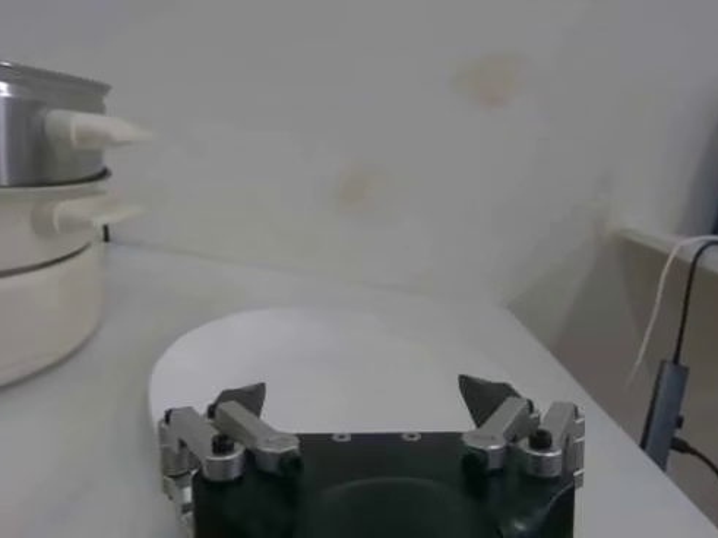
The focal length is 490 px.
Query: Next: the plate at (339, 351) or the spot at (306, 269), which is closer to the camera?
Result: plate at (339, 351)
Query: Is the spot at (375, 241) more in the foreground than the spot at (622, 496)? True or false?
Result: false
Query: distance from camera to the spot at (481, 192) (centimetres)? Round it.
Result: 72
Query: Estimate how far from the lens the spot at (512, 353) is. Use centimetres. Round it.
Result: 59
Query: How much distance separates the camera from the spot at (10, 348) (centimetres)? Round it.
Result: 33
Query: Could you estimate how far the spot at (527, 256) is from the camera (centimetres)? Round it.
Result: 75
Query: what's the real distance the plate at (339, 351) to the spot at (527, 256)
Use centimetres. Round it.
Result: 40
